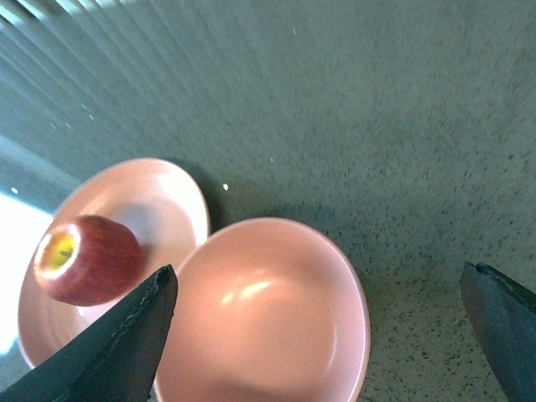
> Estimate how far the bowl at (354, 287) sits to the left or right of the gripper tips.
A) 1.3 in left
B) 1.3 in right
B)
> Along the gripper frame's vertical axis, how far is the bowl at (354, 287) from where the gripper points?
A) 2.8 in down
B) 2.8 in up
A)
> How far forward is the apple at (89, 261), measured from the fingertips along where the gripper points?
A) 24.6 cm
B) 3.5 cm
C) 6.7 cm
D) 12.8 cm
D)
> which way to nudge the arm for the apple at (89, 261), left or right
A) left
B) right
A)
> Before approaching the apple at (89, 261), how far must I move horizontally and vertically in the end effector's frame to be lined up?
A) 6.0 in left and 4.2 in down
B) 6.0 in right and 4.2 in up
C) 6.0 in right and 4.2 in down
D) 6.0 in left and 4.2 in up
A)
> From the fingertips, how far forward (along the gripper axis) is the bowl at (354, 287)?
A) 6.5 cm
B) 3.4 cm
A)
